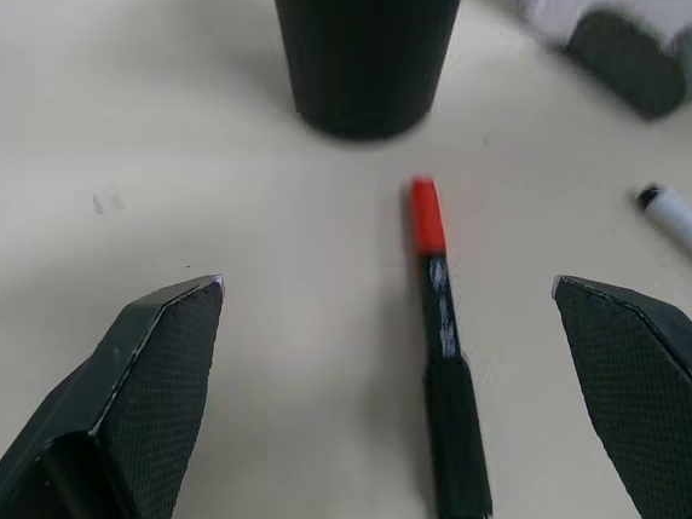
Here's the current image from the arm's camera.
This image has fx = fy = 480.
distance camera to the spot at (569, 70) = 219mm.
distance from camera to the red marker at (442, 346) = 143mm.
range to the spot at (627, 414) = 77mm.
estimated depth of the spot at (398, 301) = 158mm.
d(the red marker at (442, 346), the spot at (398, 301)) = 22mm.
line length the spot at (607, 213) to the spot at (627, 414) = 120mm.
